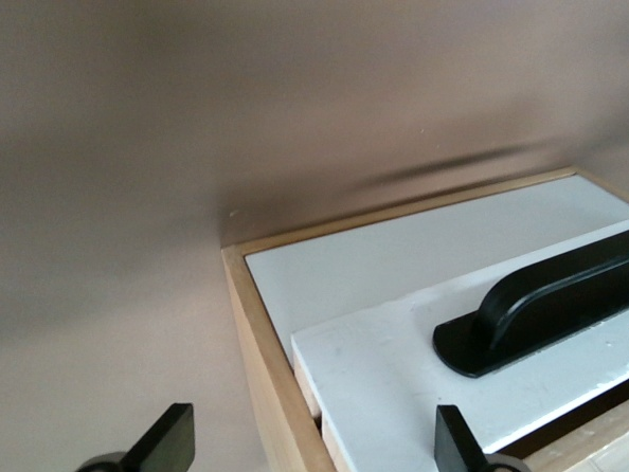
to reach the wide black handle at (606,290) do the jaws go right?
Yes.

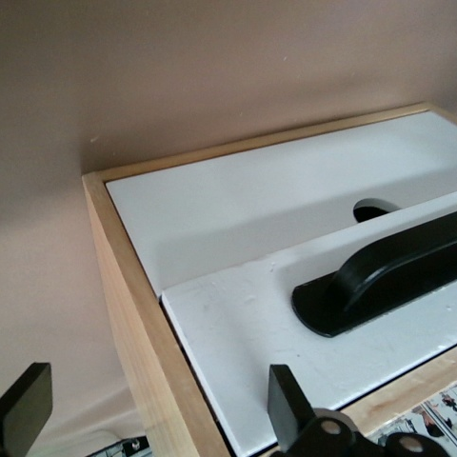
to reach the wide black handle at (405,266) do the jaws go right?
Yes.

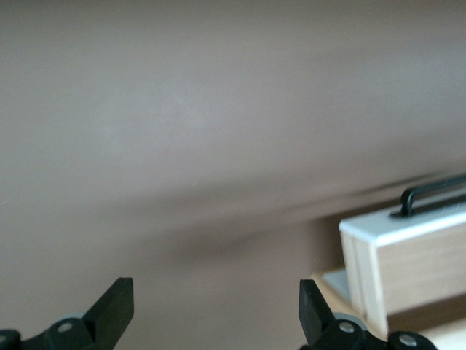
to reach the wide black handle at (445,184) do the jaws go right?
Yes.

